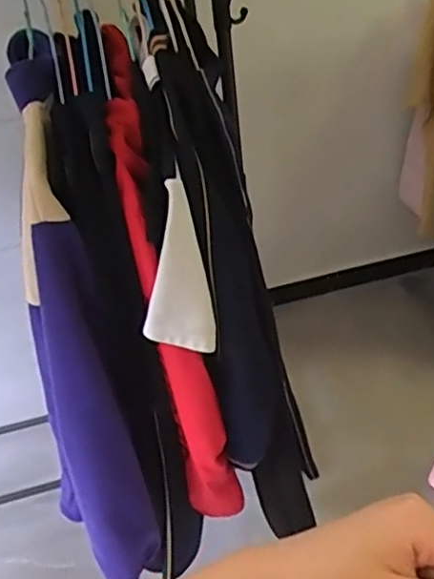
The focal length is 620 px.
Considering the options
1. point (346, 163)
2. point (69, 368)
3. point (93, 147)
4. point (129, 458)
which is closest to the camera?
point (93, 147)

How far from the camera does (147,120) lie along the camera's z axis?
0.76 m

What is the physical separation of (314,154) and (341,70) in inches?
10.39

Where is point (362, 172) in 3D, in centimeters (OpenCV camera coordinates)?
(46.2, -37.1, 191.7)

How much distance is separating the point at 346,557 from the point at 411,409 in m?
1.58

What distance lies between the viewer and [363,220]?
198.5cm

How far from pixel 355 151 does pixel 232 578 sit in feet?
5.66

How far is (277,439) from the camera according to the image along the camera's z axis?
3.354 feet

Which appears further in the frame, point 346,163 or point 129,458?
point 346,163

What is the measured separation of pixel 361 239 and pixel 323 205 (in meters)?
0.18

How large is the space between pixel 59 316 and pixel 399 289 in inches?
57.74

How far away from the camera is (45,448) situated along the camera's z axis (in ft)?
5.81

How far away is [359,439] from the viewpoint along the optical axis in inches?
70.44

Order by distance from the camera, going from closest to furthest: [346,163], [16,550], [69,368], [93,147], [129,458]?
[93,147] → [69,368] → [129,458] → [16,550] → [346,163]

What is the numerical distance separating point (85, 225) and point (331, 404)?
3.781 feet

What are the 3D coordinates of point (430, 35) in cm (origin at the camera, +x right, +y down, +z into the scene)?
(49.3, -58.5, 136.0)

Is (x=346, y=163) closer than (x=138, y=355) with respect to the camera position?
No

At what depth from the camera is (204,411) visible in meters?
0.94

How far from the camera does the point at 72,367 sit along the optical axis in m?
0.88

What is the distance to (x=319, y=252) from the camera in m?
2.01

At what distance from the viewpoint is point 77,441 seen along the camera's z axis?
94.5 cm

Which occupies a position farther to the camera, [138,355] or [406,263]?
[406,263]

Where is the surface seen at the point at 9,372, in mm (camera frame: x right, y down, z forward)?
(-580, 228, 1806)
